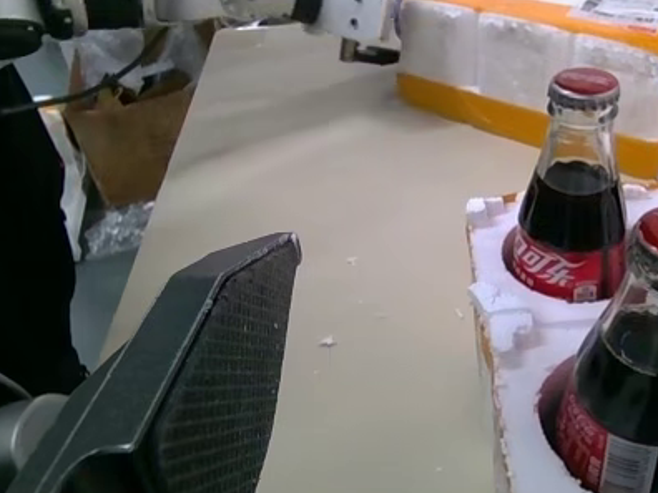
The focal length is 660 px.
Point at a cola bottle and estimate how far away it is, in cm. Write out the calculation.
Location: (564, 249)
Opposite edges: (564, 72), (564, 297)
Apparent span = 297 − 72 = 225 px
Physical span ≈ 9.5 cm
Distance from the camera = focal length × physical span ÷ apparent span = 660 × 9.5 ÷ 225 = 27.9 cm
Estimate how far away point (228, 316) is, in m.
0.07
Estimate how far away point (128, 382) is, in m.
0.06
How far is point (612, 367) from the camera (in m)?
0.20
